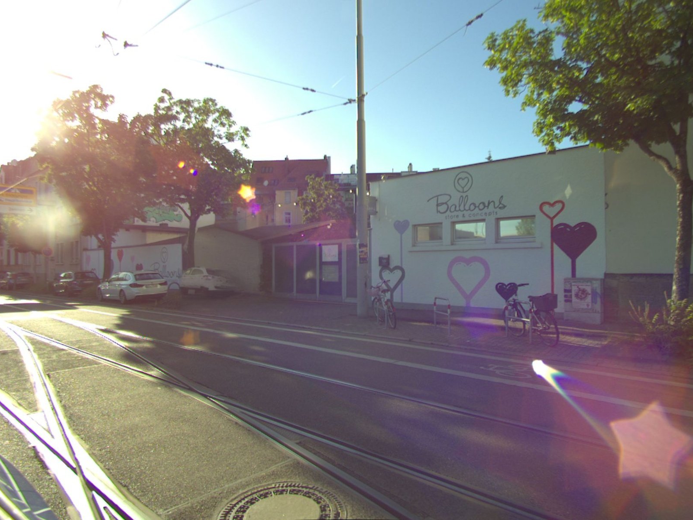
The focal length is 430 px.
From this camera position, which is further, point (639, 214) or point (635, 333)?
point (639, 214)

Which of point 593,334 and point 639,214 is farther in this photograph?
point 639,214

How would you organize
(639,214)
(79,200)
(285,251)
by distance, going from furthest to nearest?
(79,200)
(285,251)
(639,214)

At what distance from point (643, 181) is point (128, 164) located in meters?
16.0

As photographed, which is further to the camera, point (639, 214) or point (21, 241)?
point (21, 241)

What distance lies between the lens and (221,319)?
13.9 m

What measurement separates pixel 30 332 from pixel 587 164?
14.0 meters

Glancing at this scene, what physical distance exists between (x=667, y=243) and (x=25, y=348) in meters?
13.4

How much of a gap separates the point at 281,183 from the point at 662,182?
67402 millimetres

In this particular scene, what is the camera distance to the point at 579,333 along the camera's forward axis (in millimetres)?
9031

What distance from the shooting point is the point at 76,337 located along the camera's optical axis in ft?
32.0

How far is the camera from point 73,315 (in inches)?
566

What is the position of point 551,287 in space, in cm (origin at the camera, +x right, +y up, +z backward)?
(520, -67, -1091)

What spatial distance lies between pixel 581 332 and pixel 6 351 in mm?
11397

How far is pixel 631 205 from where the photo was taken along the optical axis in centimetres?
982

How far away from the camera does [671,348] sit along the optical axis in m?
6.90

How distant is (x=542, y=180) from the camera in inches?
437

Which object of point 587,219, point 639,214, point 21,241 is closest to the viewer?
point 639,214

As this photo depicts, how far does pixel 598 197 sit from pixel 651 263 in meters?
1.82

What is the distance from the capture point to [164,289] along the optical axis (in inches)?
792

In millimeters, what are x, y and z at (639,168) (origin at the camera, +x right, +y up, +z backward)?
(6623, 2006, -9709)

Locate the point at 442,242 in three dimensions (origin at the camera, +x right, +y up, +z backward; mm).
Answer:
(2922, 516, -13083)

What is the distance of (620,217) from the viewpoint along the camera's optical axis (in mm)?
9990
